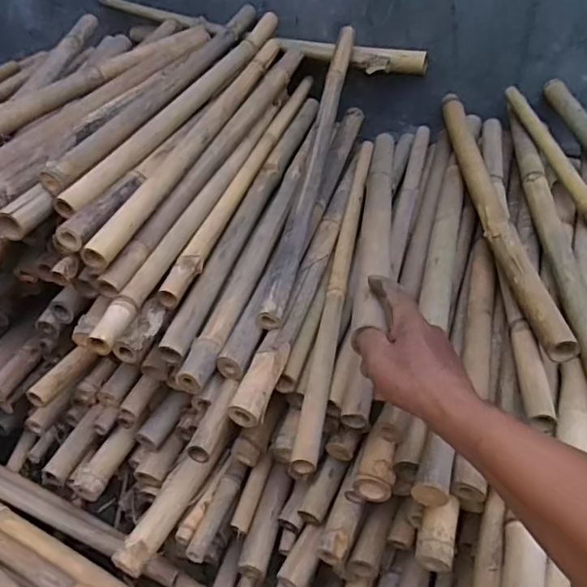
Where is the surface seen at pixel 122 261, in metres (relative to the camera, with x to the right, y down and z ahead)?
(-0.197, -0.037, 0.635)

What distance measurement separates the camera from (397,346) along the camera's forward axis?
0.458 m

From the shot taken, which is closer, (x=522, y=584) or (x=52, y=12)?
(x=522, y=584)

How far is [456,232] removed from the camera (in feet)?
2.465

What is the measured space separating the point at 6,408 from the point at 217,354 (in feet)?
1.275

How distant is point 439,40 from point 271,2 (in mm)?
322

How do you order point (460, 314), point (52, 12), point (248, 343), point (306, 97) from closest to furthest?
point (248, 343) < point (460, 314) < point (306, 97) < point (52, 12)

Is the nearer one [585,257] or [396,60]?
[585,257]

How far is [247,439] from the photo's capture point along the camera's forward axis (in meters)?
0.687

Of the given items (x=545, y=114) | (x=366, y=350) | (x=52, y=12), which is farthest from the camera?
(x=52, y=12)

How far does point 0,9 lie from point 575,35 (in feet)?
4.011

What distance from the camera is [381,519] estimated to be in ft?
2.149

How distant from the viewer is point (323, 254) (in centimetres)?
76.2

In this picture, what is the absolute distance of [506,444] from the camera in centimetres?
37.3

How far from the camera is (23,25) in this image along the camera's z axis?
1.273 m

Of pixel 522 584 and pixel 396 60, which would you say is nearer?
pixel 522 584

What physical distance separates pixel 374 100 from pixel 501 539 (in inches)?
31.25

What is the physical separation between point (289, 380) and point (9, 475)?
471 mm

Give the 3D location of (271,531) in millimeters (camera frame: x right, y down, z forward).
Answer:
(-28, 294, 682)

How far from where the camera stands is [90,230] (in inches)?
24.28

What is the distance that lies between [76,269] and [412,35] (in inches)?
27.46

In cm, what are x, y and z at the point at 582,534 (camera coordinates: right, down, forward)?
(16.9, 14.1, 32.2)

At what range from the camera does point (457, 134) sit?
2.832 ft
